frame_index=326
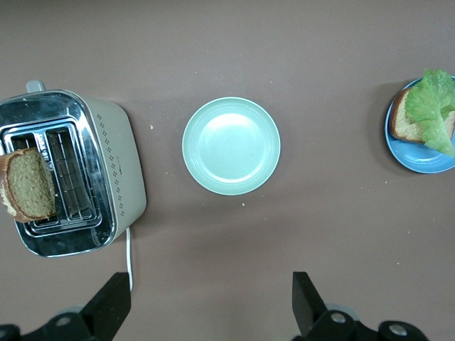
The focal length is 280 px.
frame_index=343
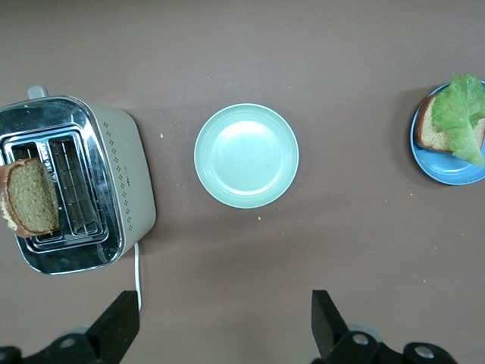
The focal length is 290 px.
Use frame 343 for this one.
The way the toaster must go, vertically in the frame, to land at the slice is down.
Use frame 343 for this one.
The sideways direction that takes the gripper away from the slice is right.
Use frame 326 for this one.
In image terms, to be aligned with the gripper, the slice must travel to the right.
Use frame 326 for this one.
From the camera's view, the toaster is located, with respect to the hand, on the left.
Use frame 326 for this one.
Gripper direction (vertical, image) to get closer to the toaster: up.
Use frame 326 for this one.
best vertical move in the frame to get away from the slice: down
